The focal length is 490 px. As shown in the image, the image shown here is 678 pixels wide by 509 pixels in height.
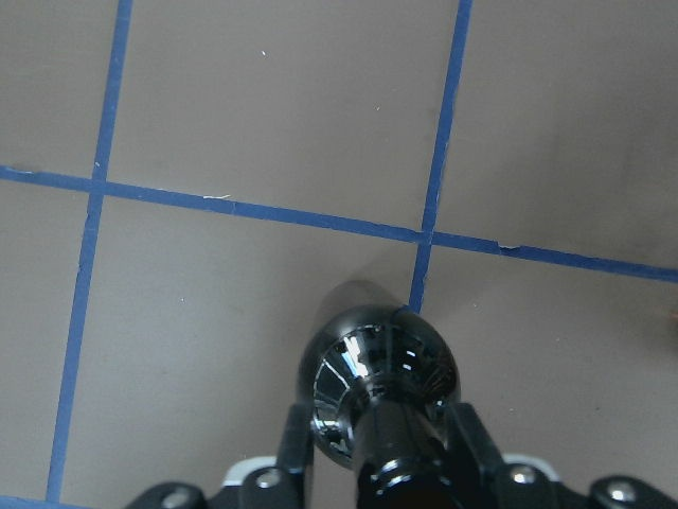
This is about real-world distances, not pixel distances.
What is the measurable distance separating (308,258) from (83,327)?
17.1 cm

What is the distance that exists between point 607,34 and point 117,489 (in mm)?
497

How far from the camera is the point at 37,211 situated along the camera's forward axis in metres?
0.352

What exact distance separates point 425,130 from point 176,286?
21.5 cm

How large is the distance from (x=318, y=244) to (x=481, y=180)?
0.130m

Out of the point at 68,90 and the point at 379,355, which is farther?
the point at 68,90

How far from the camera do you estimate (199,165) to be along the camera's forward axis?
35.5cm

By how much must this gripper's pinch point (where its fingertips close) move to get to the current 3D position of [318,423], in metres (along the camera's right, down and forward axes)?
(-0.022, 0.006, 0.027)

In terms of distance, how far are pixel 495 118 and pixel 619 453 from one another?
0.897ft

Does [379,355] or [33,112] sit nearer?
[379,355]

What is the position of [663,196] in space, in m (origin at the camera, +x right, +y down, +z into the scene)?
(0.243, -0.043, 0.370)

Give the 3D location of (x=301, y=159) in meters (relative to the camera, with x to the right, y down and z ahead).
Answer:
(-0.031, -0.069, 0.358)

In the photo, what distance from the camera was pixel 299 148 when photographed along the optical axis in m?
0.358

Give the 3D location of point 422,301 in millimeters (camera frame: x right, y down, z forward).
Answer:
(58, 36, 365)

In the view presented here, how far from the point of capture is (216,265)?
0.358 metres

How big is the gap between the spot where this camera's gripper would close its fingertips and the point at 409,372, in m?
0.031

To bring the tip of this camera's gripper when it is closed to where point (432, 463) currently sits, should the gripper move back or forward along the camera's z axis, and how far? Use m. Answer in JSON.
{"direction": "back", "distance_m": 0.039}

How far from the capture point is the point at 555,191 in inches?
14.44

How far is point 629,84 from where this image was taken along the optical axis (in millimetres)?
366

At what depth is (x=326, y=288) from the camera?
363mm

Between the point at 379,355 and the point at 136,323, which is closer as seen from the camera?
the point at 379,355

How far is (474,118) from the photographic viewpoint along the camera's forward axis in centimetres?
36.2

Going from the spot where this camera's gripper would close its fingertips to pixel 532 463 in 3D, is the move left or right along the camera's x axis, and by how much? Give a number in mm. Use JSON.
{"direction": "right", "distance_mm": 33}

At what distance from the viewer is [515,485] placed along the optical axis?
10.9 centimetres

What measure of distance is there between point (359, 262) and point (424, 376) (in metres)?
0.181
